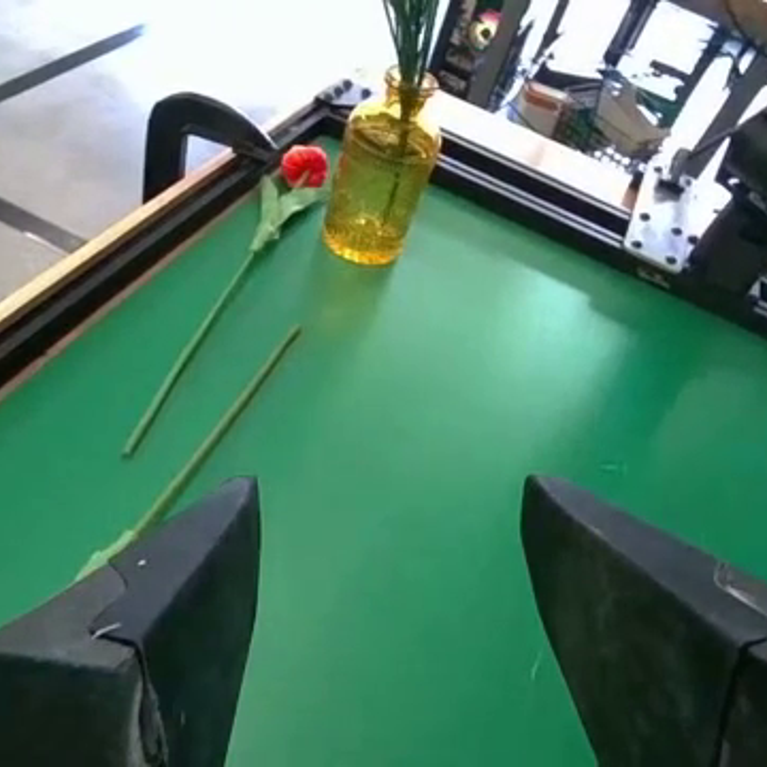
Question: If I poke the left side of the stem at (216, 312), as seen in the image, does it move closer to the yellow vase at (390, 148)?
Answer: yes

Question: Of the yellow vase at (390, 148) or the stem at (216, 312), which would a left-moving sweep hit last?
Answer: the stem

